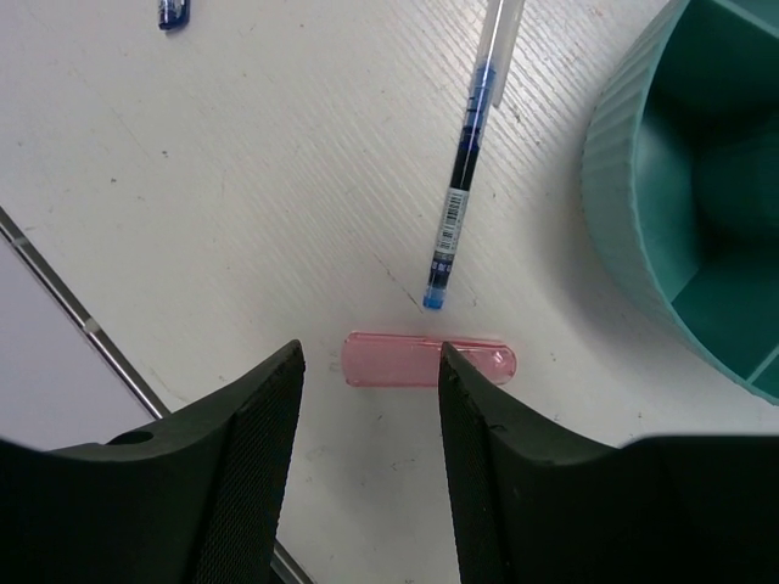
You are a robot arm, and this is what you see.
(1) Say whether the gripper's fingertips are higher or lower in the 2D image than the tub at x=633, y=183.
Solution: lower
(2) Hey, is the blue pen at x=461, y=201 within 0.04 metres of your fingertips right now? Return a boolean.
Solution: false
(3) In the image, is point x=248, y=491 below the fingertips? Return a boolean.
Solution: true
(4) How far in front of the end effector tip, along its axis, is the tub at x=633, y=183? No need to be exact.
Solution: 2 centimetres
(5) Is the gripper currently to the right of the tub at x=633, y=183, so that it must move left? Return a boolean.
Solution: false
